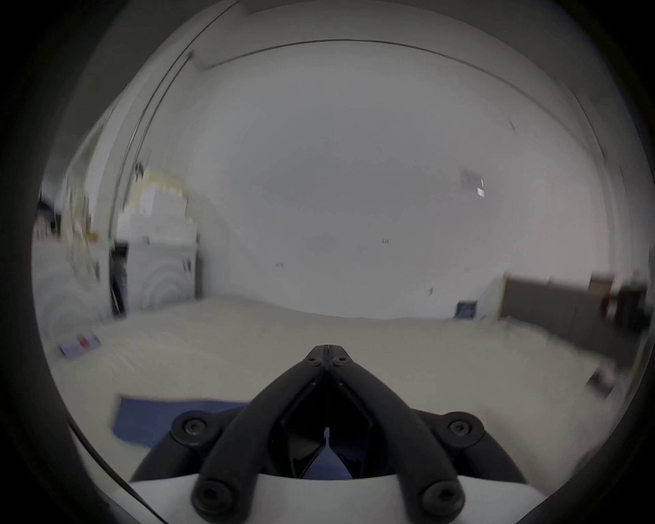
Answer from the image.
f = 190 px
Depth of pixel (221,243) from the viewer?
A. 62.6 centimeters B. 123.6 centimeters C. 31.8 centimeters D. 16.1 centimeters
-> B. 123.6 centimeters
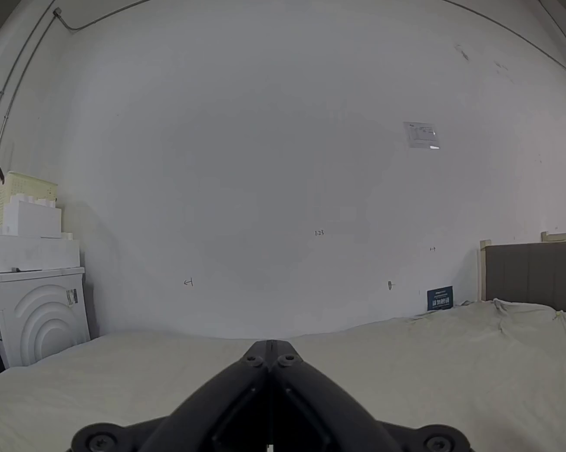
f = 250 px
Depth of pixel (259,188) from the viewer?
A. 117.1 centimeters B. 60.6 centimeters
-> A. 117.1 centimeters
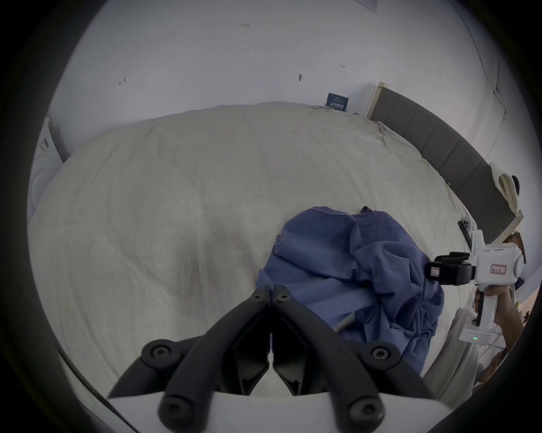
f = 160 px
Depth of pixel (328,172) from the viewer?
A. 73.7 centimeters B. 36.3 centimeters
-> B. 36.3 centimeters
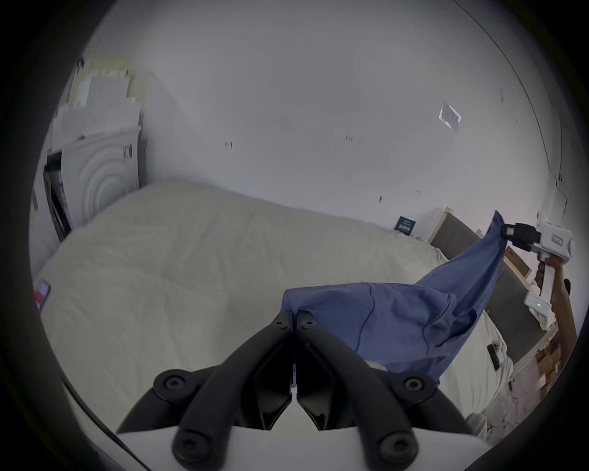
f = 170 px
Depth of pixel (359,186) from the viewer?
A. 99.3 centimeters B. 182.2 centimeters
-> A. 99.3 centimeters
